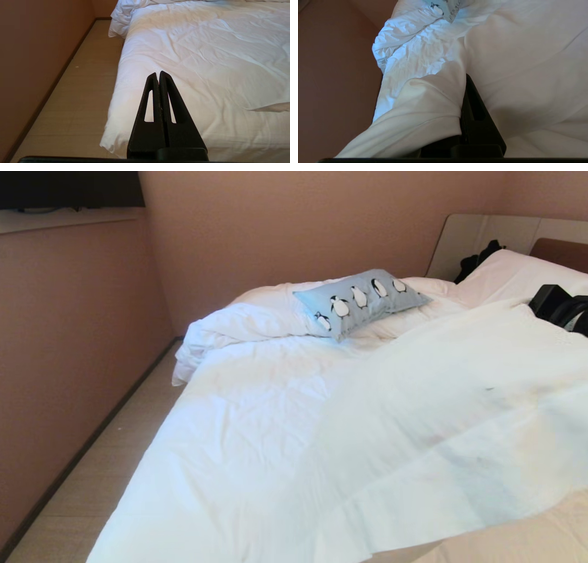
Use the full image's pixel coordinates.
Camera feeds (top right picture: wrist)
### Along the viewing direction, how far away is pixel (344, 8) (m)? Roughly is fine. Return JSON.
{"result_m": 1.96}

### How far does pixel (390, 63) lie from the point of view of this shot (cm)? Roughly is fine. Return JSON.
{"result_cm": 109}

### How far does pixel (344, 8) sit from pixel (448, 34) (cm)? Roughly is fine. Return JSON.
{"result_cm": 188}

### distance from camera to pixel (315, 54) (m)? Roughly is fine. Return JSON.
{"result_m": 1.45}

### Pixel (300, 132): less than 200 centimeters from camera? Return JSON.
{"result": true}

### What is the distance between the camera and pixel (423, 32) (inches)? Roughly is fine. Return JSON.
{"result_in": 41}

